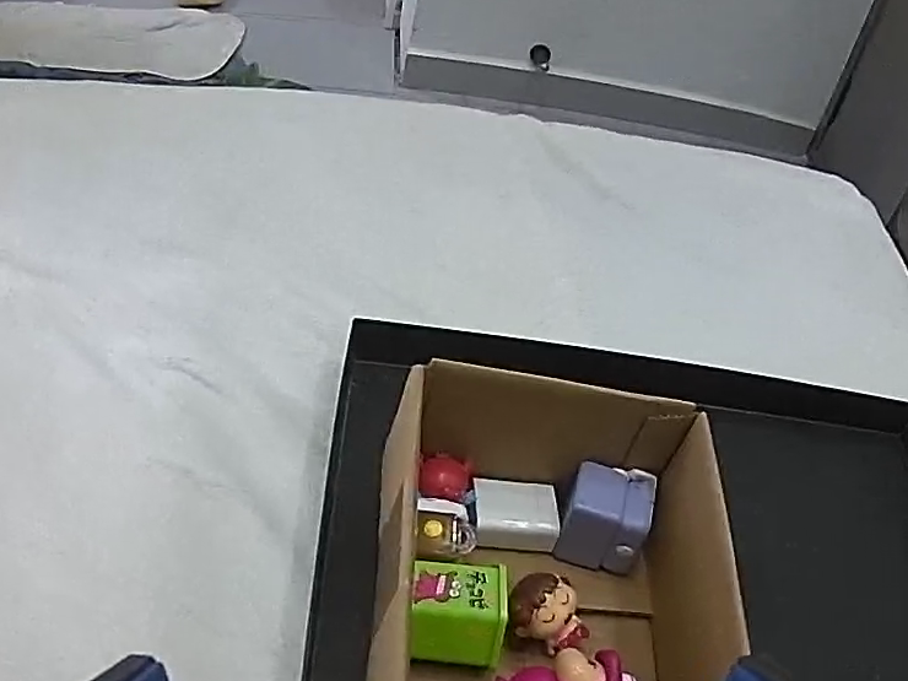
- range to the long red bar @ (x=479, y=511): No long red bar in this image
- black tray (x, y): (x=850, y=538)
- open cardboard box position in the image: (x=687, y=561)
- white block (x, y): (x=515, y=514)
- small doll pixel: (x=545, y=607)
